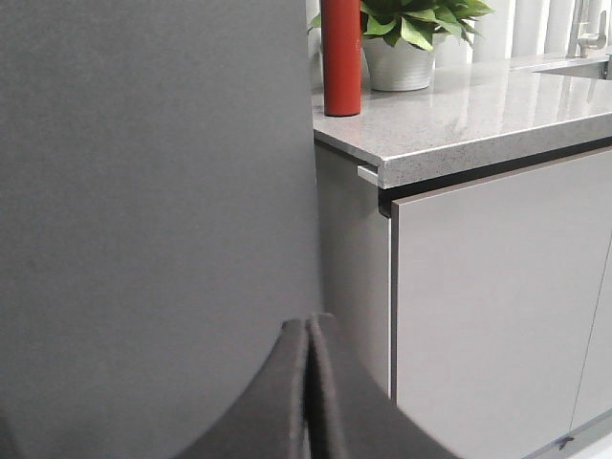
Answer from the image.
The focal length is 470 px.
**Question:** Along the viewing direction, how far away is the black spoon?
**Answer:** I'd need a view that shows the black spoon, and this one doesn't.

